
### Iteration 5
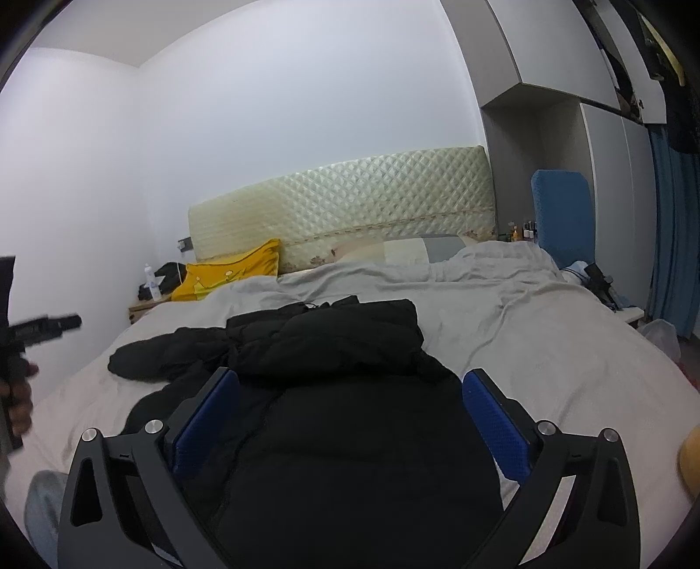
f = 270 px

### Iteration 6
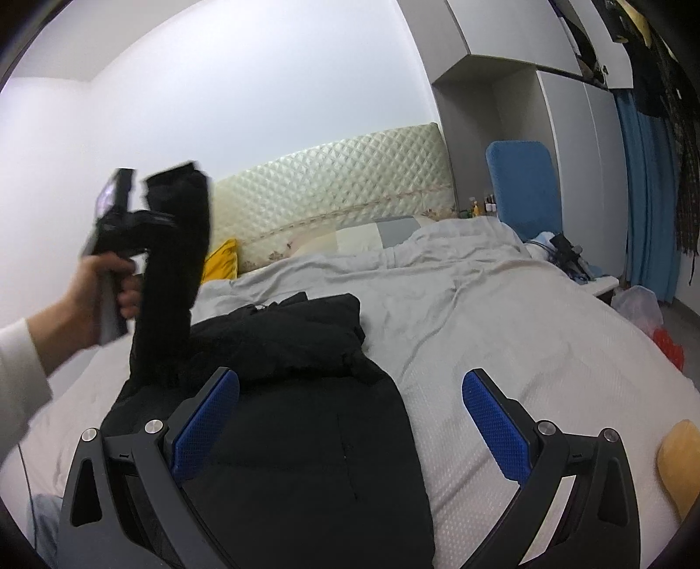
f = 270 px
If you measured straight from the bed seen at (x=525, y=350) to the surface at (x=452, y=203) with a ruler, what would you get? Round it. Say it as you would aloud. one hundred nine centimetres
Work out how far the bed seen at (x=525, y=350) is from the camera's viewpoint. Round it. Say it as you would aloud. thirty-six centimetres
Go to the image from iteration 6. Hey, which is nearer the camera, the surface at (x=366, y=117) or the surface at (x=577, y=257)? the surface at (x=577, y=257)
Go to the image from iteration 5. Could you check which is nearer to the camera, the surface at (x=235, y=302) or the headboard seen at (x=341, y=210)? the surface at (x=235, y=302)
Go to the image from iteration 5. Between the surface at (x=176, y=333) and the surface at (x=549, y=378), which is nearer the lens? the surface at (x=549, y=378)
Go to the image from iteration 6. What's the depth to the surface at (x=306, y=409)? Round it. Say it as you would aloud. thirty-four centimetres
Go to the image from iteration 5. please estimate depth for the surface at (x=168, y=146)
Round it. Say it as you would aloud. one hundred thirty centimetres
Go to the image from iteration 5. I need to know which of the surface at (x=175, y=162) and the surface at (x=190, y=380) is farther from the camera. the surface at (x=175, y=162)
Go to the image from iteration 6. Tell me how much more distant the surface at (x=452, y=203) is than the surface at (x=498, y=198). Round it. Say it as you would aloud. forty-one centimetres
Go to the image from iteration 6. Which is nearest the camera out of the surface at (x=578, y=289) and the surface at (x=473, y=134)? the surface at (x=578, y=289)
